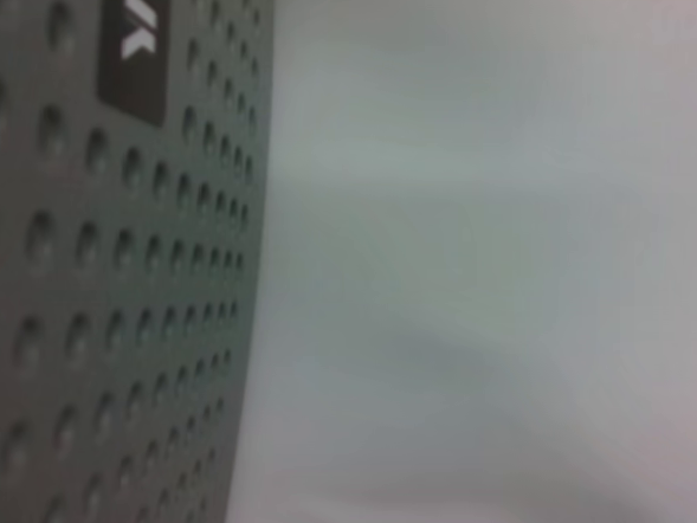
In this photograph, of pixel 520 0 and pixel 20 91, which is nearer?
pixel 20 91

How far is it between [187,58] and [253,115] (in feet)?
0.157

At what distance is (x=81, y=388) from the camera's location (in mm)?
84

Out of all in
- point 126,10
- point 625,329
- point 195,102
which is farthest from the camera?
point 625,329

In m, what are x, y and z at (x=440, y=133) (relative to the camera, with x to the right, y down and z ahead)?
(0.024, -0.033, 0.185)

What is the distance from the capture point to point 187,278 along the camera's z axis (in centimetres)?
11.9

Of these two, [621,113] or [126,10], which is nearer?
[126,10]

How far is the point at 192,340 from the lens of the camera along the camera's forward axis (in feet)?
0.414

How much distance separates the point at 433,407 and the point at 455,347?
1.6 centimetres

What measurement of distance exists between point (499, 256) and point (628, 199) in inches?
1.37

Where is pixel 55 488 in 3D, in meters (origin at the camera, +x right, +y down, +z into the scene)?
(-0.032, 0.025, 0.080)

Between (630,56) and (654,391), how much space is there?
8.4 cm

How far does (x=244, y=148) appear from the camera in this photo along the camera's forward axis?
0.150 meters

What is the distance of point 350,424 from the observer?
0.184 meters

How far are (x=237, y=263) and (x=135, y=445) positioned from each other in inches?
2.29

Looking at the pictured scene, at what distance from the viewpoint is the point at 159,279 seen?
0.105 m

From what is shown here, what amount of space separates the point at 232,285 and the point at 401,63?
7.7 cm

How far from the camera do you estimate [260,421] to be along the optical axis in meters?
0.185

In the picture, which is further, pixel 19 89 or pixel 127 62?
pixel 127 62

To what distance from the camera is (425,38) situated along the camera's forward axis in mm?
187

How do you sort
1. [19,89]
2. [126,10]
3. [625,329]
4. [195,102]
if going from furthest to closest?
1. [625,329]
2. [195,102]
3. [126,10]
4. [19,89]

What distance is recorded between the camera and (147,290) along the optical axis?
101 millimetres

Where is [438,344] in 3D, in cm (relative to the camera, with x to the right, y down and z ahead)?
(2.3, 2.1, 18.3)
